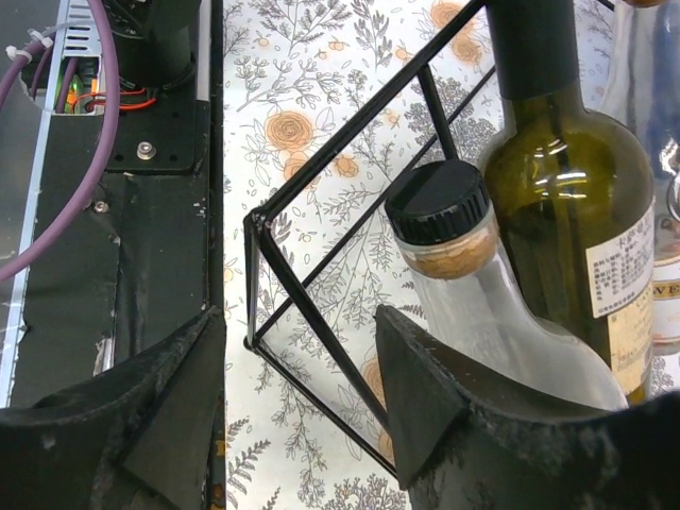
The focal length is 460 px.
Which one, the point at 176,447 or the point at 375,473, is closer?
the point at 176,447

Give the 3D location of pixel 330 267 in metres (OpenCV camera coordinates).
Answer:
(-0.008, 0.009, 0.348)

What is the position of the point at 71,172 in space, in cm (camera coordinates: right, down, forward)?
(-20.1, -6.2, 32.7)

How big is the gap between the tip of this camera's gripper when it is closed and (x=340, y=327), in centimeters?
18.9

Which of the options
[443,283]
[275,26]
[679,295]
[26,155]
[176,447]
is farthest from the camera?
[275,26]

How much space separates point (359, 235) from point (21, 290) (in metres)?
0.24

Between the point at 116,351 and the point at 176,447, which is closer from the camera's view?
the point at 176,447

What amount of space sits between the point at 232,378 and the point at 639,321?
23.5cm

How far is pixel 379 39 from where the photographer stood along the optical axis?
44.1 cm

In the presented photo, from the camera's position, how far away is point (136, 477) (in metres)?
0.07

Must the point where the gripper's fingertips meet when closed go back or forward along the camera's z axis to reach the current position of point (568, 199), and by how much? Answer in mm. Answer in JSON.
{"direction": "forward", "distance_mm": 44}

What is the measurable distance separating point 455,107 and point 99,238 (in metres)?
0.32

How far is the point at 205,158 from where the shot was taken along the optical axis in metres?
0.36

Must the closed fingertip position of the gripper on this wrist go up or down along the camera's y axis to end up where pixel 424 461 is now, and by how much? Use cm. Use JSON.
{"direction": "down", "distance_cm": 2.1}

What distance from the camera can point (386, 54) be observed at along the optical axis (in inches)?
17.15

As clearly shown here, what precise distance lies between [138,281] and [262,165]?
132 mm

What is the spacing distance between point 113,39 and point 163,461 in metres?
0.32

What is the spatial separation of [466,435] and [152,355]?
0.219 ft

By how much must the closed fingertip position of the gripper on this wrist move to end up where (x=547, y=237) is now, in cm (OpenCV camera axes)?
(10.0, -2.7, 5.2)

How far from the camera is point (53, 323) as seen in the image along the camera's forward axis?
289 mm

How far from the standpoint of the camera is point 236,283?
329 mm

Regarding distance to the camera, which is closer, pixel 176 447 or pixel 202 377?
pixel 176 447

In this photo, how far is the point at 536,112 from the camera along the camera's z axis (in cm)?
18.4

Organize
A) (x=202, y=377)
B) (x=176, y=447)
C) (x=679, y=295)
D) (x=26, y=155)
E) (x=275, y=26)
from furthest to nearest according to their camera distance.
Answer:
(x=275, y=26) > (x=26, y=155) > (x=679, y=295) > (x=202, y=377) > (x=176, y=447)

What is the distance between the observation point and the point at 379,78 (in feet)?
1.39

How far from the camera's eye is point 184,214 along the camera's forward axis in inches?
13.29

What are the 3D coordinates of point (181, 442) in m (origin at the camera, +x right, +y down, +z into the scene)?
(-0.034, 0.040, 0.095)
